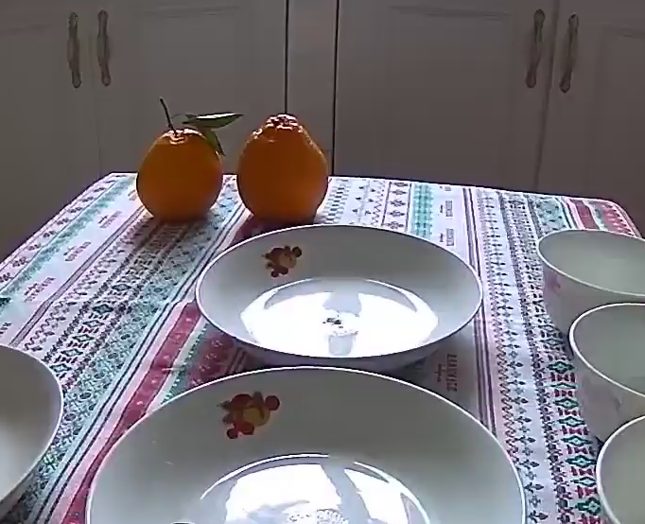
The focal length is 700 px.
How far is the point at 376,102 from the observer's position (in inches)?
49.53

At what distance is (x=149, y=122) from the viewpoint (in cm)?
130.2

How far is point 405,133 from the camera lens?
1277 millimetres

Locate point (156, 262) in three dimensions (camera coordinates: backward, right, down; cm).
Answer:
(-56.4, -13.5, -0.2)

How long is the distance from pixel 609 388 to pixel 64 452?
28.1cm

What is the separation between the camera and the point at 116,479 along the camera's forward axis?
0.29 metres

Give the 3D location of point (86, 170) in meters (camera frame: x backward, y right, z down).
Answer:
(-1.348, -0.471, -0.191)

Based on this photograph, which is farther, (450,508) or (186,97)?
(186,97)

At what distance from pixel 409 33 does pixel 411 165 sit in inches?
9.84

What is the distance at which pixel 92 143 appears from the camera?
132.3 cm

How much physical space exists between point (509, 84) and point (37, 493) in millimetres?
1102

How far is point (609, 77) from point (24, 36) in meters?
1.10

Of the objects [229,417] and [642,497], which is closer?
[642,497]

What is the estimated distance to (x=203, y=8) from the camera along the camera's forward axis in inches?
47.47

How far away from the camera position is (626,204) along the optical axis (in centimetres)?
128.5

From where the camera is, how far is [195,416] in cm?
33.7

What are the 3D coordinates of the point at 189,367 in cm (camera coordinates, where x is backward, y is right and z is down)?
(-42.4, -8.2, 6.2)

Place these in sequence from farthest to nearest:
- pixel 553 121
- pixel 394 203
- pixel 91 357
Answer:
pixel 553 121, pixel 394 203, pixel 91 357

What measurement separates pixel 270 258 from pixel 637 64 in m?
0.96

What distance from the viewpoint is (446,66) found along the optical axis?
1.22 meters

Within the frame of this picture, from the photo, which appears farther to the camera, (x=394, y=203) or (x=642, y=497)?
(x=394, y=203)

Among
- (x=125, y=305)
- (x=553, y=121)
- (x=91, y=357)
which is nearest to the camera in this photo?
(x=91, y=357)

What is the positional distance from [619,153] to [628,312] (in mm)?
973
